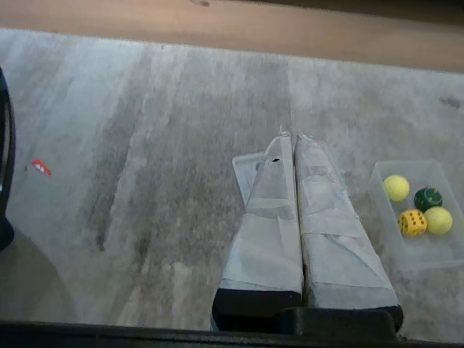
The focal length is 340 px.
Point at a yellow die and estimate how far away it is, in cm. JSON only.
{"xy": [410, 220], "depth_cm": 80.9}
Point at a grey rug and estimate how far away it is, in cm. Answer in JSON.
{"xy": [140, 113], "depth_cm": 97.0}
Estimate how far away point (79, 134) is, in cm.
90.9
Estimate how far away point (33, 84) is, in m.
0.996
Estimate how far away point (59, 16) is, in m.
1.192
